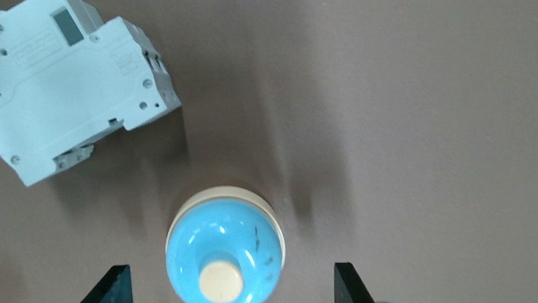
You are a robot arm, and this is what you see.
What planar move lines the claw up with the white circuit breaker, no forward motion? A rough figure will do. Write numbers in words. Answer: Six centimetres to the left, nine centimetres up.
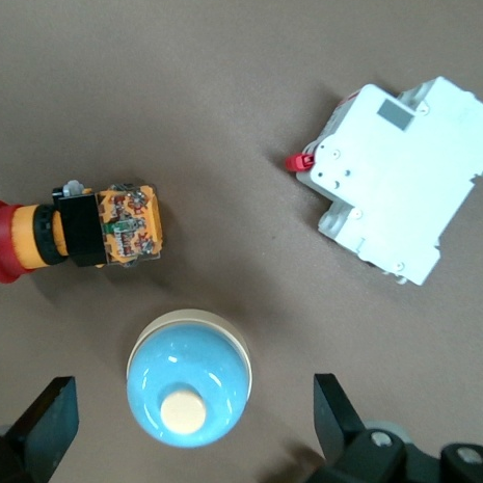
What planar move lines the claw up with the white circuit breaker, no forward motion? A rough figure will do. Write numbers in words. Answer: Eight centimetres to the right, nine centimetres up.
